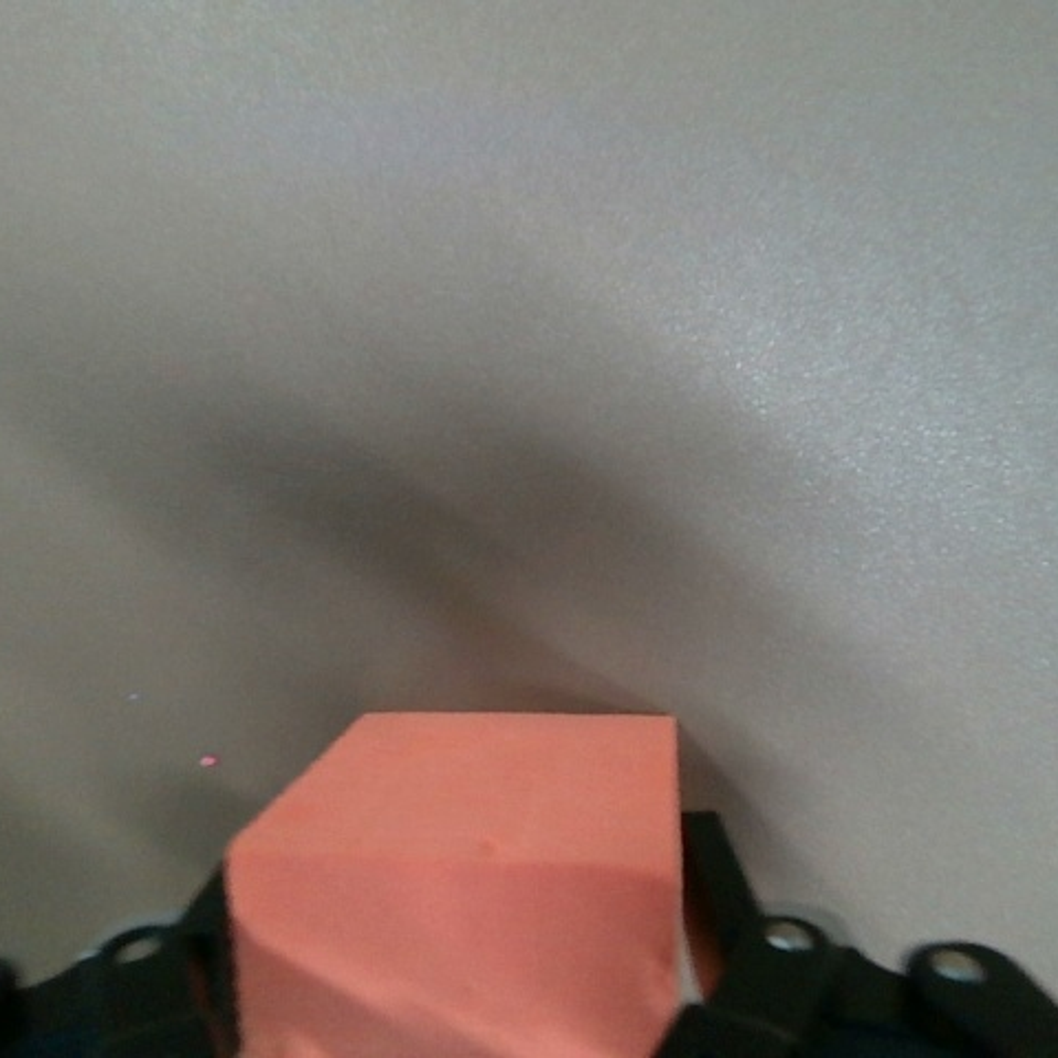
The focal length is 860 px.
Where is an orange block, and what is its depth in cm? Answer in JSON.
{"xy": [459, 891], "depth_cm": 10.1}
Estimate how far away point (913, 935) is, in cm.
16.2
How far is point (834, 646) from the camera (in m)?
0.16
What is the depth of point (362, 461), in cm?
16.4
